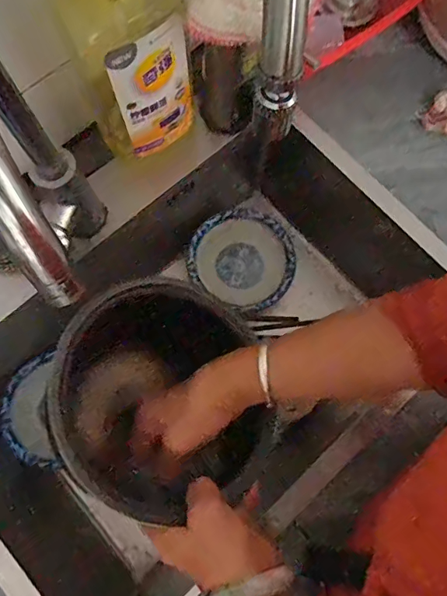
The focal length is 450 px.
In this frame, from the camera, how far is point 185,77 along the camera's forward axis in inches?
17.31

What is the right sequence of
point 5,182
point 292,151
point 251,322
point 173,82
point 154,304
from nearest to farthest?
point 5,182
point 173,82
point 154,304
point 292,151
point 251,322

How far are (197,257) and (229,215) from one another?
0.262 ft

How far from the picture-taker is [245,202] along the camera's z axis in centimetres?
66.9

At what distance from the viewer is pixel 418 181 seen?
52.8cm

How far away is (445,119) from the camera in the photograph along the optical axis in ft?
1.778

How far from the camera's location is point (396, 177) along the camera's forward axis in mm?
535

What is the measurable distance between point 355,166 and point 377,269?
0.144 meters

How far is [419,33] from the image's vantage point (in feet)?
1.792

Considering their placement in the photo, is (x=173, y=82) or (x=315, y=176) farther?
(x=315, y=176)

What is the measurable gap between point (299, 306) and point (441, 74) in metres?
0.354

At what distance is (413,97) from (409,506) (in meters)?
0.473

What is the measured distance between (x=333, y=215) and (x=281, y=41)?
407 millimetres

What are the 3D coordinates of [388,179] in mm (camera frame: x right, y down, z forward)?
(198, -142, 536)

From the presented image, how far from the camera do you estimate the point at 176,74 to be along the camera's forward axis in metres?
0.422

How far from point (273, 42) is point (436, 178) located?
386mm

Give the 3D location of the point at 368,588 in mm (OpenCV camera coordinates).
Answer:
(93, 186, 289)

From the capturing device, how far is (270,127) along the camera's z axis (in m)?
0.575

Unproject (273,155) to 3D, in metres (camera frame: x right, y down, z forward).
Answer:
(0.068, -0.194, 0.609)

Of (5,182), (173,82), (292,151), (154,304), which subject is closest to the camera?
(5,182)

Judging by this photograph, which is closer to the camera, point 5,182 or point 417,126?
point 5,182

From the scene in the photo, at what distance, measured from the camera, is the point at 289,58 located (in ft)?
0.726

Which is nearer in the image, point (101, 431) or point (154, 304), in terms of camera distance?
point (101, 431)
